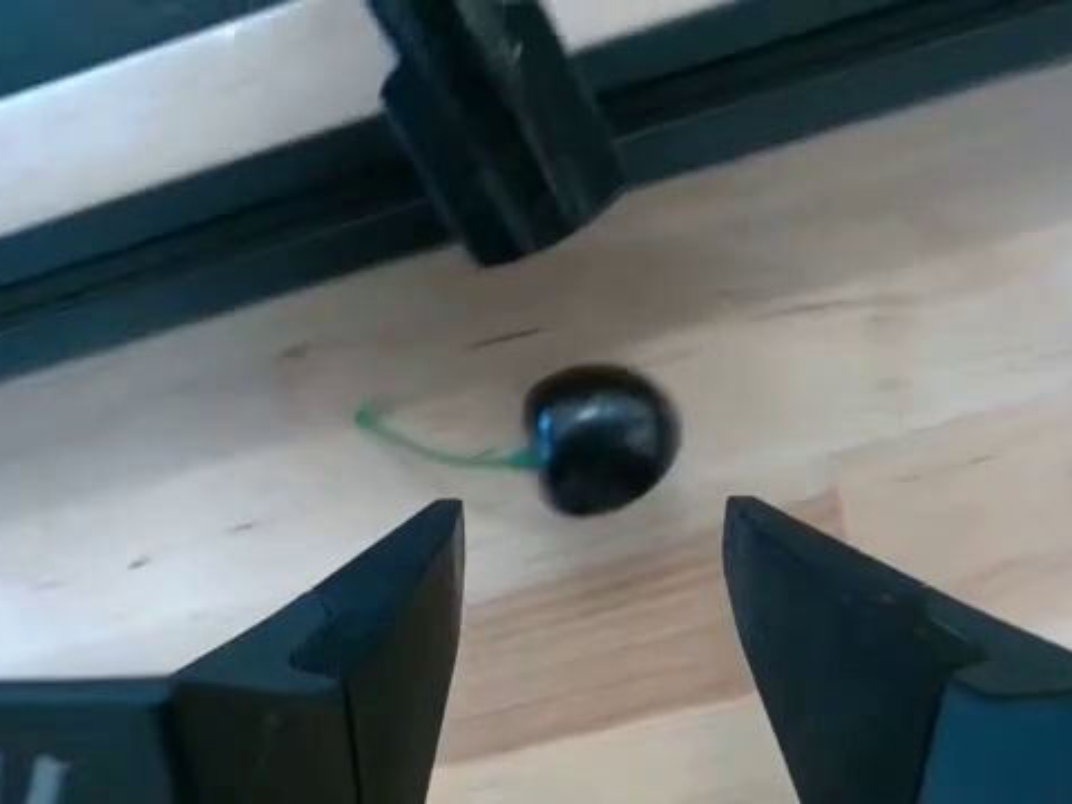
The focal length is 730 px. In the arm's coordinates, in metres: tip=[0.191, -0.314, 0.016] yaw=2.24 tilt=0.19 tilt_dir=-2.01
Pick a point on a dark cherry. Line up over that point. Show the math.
Dark cherry: pixel (599, 438)
Spot straight below the gripper: (605, 511)
Gap right in the image: about -0.001 m
Gap up in the image: about 0.012 m
Image right, in the arm's axes = (cos(yaw), sin(yaw)) = (cos(2.24), sin(2.24)) = (-0.620, 0.784)
Image up, in the arm's axes = (-sin(yaw), cos(yaw)) = (-0.784, -0.620)
Move = gap right * image right + gap up * image up = -0.001 * (-0.620, 0.784) + 0.012 * (-0.784, -0.620) = (-0.009, -0.008) m
Target = tip + move = (0.191, -0.314) + (-0.009, -0.008) = (0.182, -0.322) m
Length of the move = sqrt((-0.009)^2 + (-0.008)^2) = 0.012 m
Lined up before moving (within 0.02 m)? 0.012 < 0.02, so yes
